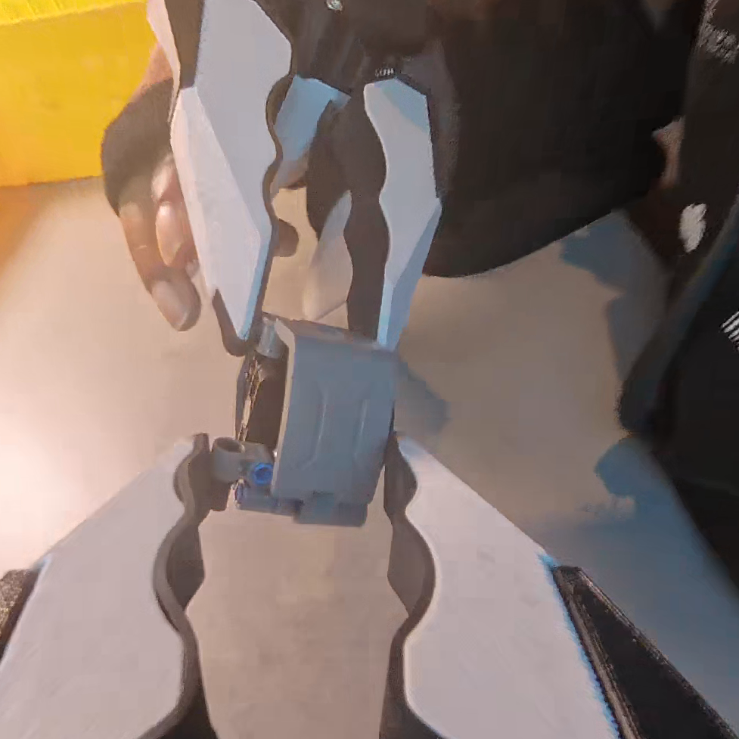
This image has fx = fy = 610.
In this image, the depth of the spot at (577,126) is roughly 14 in.
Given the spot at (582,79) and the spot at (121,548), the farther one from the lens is the spot at (582,79).
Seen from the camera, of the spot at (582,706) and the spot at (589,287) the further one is the spot at (589,287).
